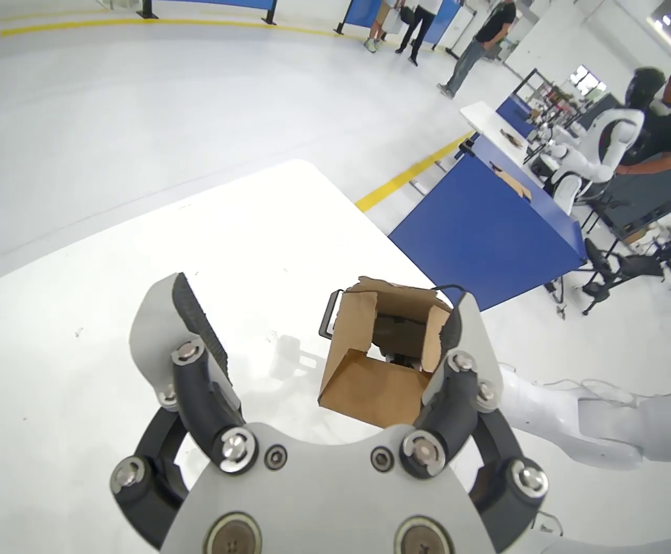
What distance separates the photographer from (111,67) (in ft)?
4.97

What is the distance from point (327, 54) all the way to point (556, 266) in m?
3.50

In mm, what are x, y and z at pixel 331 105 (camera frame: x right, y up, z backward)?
(48, 1705, -2348)

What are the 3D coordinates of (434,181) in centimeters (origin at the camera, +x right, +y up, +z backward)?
(105.6, 99.5, -241.3)

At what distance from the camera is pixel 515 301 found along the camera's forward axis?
79.24 inches

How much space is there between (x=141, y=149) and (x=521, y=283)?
2.02 metres

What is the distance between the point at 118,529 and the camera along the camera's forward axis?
249 millimetres

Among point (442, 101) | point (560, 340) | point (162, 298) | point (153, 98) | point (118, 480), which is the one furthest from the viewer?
point (442, 101)

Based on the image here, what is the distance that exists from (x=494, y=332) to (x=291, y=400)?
1.84m

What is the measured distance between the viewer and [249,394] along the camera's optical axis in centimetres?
37.2

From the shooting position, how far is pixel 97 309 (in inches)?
13.43

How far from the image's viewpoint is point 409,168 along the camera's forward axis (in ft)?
7.70

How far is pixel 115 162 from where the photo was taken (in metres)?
1.23

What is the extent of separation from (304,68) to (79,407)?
3.26 m

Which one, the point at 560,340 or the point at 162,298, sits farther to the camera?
the point at 560,340

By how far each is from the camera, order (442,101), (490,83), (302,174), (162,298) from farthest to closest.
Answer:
(490,83) → (442,101) → (302,174) → (162,298)

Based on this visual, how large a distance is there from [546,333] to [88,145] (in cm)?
334.6

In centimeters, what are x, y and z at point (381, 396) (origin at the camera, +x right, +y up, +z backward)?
(3.7, -7.6, -16.6)

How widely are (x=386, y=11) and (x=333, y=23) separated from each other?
75.3 cm

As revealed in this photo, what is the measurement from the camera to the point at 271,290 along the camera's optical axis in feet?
1.52

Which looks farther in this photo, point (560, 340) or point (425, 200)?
point (560, 340)

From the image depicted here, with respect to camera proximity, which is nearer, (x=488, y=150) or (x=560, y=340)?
(x=488, y=150)

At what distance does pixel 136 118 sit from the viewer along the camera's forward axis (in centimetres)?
140.2
